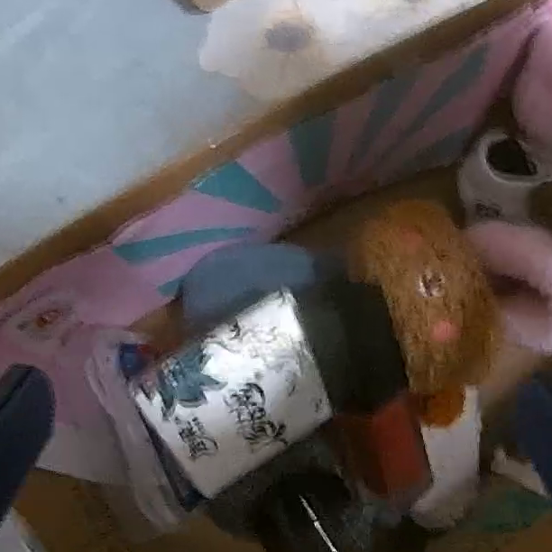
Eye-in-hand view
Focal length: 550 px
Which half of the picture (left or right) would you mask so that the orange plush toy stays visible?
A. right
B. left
B.
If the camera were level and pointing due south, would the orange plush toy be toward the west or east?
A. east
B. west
B.
